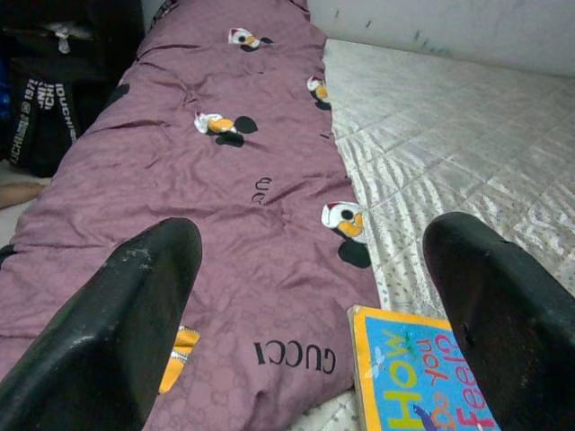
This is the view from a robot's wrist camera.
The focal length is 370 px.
Need the farther of the spot at pixel 491,259 and the spot at pixel 432,118 from the camera. the spot at pixel 432,118
Given the spot at pixel 200,399 and the spot at pixel 163,27, return the one farther from the camera. the spot at pixel 163,27
Tell me the distance from the viewpoint to the spot at pixel 376,351. approximately 41.6 cm
Where along the depth axis is the spot at pixel 382,206, counting from the camera? approximately 65.5 cm
How far do you reckon the spot at pixel 93,220 is from the spot at pixel 163,27? approximately 74.3 cm
In three-dimensional space, how far apart are the spot at pixel 382,206 and the spot at pixel 491,259? approximately 59.6 cm
